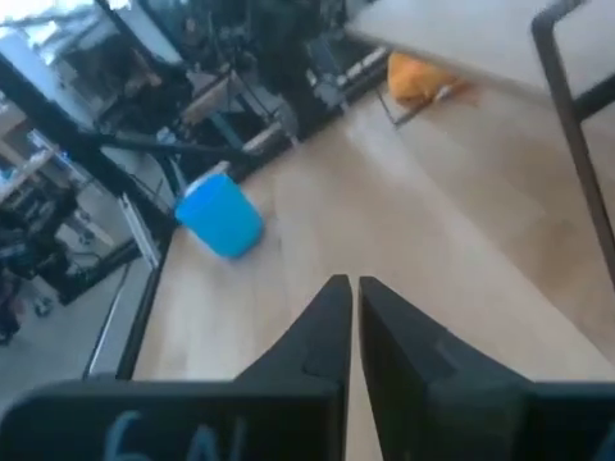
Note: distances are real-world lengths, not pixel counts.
1. Measure how far point (151, 365) and point (345, 124) are from each other.
462 millimeters
2. Can you tell if point (151, 365) is more than 300 millimeters away from the camera? (Y/N)
Y
3. Report the point-to-point distance between point (404, 37) and point (49, 195).
1049 millimeters
